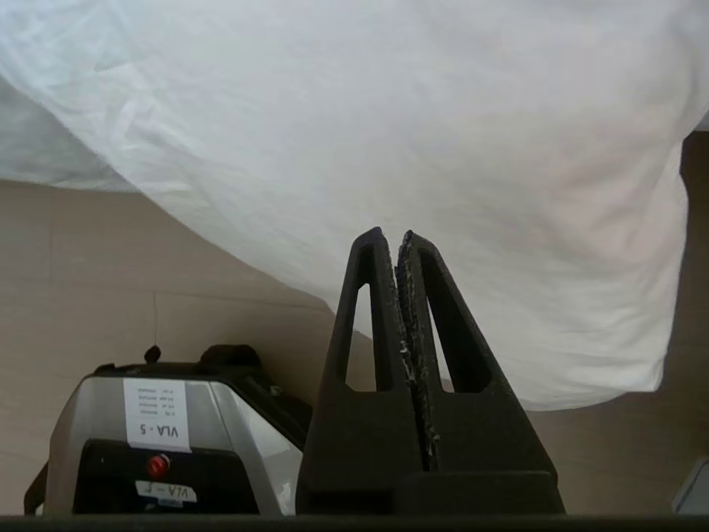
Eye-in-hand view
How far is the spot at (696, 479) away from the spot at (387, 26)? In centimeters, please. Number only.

78.9

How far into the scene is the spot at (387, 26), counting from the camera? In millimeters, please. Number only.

174

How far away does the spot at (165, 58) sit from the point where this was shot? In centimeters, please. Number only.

22.5

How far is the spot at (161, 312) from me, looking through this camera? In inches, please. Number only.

37.6

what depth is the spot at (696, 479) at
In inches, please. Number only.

26.3

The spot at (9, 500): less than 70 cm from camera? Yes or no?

no

